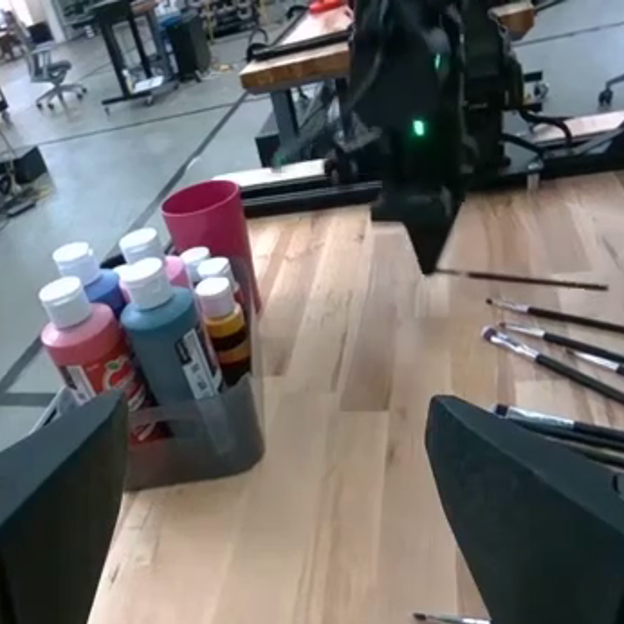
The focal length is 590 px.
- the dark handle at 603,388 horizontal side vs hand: right
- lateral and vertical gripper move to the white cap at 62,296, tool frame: 4.5 inches left, then 1.9 inches down
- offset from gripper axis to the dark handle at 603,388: 9.7 inches right, then 4.6 inches down
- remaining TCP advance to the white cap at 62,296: 9.9 inches
